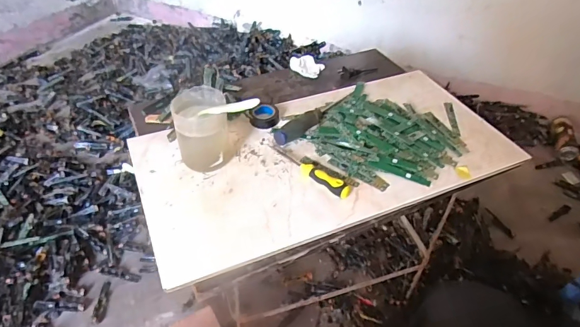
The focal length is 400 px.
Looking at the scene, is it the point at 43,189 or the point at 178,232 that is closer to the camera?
the point at 178,232

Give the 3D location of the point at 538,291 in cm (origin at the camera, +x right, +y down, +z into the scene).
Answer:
(47.6, 24.4, 77.2)

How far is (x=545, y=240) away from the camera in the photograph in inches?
40.39

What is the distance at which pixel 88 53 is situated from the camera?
1.54m

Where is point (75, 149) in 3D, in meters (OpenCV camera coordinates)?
(-0.642, -0.041, 1.206)

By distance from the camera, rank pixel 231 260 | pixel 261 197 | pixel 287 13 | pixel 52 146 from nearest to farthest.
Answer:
1. pixel 231 260
2. pixel 261 197
3. pixel 52 146
4. pixel 287 13

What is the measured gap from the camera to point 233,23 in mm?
1619

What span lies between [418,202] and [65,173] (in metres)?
0.97

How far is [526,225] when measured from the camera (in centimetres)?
106.5

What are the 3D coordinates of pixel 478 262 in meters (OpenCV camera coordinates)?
(0.435, 0.227, 0.929)

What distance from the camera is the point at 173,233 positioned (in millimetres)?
510

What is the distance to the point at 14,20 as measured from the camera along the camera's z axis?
145.1 cm

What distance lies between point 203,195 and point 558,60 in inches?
46.67

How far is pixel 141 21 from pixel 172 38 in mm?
273

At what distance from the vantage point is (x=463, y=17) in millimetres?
1242

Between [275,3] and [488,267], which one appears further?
[275,3]

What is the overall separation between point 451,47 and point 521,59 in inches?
8.30

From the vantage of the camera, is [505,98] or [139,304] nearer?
[139,304]

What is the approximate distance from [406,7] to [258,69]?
539 mm

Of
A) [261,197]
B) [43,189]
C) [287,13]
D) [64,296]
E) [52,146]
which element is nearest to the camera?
[261,197]

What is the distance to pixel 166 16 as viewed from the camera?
5.635ft

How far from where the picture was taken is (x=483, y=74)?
1308 millimetres

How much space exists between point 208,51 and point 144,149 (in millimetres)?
1024
